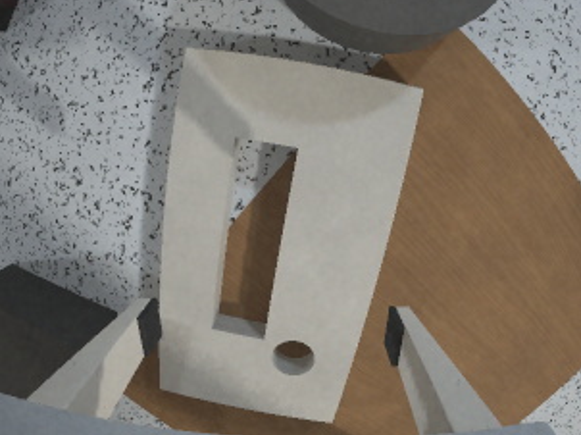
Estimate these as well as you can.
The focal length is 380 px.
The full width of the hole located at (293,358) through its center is 1 in.
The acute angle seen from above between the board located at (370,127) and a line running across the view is 80°.
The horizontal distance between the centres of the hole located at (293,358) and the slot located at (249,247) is 3 in.
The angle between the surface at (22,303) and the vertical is 0°.
